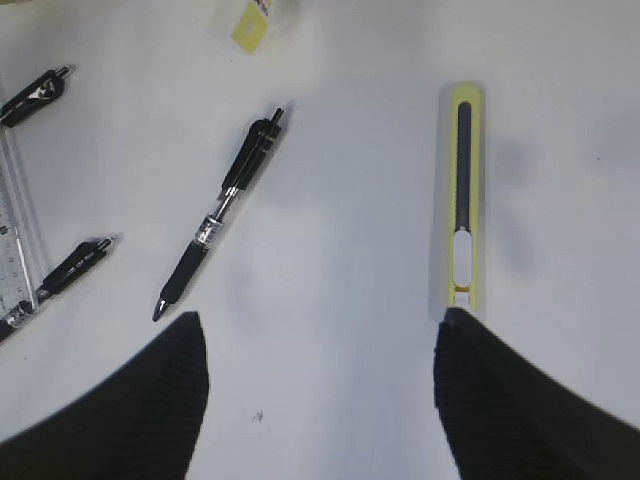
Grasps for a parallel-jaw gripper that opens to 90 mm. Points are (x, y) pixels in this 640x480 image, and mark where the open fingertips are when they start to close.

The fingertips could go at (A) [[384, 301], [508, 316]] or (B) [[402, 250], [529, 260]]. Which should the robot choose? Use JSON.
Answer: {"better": "B", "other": "off_balance"}

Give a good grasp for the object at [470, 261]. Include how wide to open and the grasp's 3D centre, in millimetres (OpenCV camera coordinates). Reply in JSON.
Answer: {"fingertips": [[404, 237], [526, 230]], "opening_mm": 60, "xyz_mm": [74, 7, 254]}

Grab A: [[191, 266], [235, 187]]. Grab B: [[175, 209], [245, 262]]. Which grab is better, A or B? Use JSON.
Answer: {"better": "B", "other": "too_narrow"}

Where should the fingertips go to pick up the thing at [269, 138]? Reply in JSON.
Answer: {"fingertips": [[179, 200], [247, 256]]}

